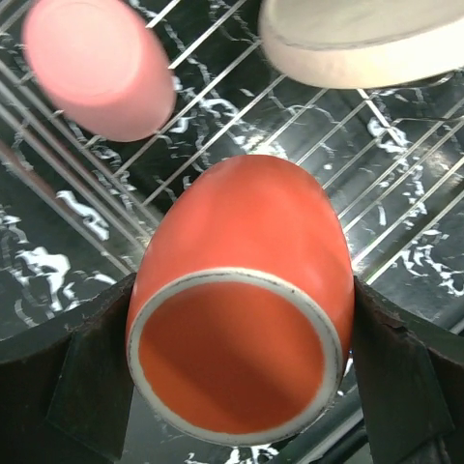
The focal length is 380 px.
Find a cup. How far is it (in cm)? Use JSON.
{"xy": [100, 65], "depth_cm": 17.4}
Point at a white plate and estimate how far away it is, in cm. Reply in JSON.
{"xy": [335, 43], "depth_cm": 18.1}
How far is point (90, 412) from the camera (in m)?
0.09
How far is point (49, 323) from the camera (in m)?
0.09
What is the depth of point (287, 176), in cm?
14.6
